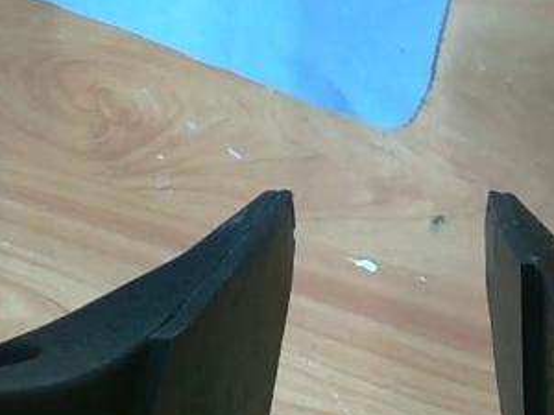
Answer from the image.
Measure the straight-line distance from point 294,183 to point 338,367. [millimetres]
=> Estimated: 57 mm.
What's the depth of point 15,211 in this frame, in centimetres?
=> Depth: 27.4 cm.
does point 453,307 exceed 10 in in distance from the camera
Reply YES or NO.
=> NO
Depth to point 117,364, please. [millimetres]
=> I'd estimate 75 mm.
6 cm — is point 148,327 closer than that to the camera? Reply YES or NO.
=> NO
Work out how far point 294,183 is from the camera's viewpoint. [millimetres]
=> Looks like 216 mm.
